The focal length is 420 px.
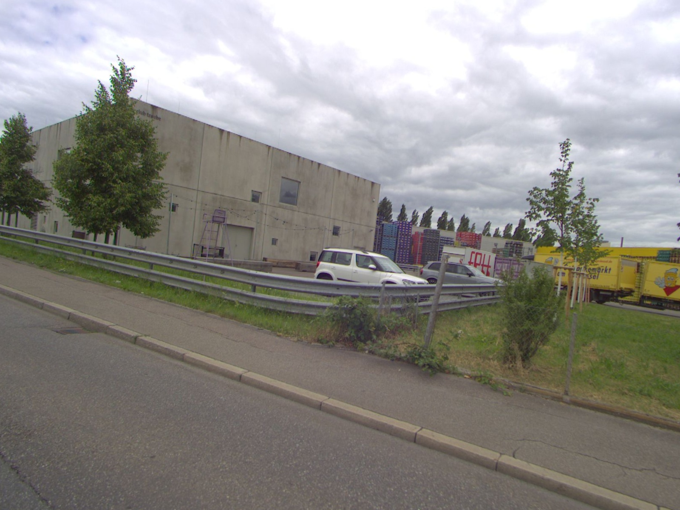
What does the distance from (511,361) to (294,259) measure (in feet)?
78.0

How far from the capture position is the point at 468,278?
21376 mm

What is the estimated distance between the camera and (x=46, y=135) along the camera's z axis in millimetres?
31027

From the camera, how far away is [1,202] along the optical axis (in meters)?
23.0

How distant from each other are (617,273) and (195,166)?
31109 millimetres

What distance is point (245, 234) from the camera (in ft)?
88.8

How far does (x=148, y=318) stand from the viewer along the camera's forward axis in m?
7.61

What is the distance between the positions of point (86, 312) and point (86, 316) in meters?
0.38

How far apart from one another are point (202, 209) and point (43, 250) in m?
9.39

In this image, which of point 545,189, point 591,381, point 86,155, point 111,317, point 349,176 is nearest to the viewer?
point 591,381

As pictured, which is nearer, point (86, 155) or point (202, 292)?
point (202, 292)

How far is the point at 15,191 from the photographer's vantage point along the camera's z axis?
21737 millimetres

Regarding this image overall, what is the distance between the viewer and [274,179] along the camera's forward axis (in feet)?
92.1

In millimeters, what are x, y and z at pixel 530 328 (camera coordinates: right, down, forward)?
(3039, 1122, 6499)

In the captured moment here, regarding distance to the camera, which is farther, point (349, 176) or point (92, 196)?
point (349, 176)

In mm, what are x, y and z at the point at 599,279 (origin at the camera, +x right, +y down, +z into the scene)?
(20976, 1907, 32706)

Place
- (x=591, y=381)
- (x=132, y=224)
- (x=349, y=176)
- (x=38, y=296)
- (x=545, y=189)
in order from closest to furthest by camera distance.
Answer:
1. (x=591, y=381)
2. (x=38, y=296)
3. (x=545, y=189)
4. (x=132, y=224)
5. (x=349, y=176)

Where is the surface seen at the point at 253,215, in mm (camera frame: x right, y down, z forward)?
(-5445, -2418, 27032)

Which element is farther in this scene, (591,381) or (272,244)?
(272,244)

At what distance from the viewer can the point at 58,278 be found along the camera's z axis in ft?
37.2

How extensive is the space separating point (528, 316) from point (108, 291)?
905 centimetres

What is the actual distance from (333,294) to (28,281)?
742 cm

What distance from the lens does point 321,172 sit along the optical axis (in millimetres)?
31134
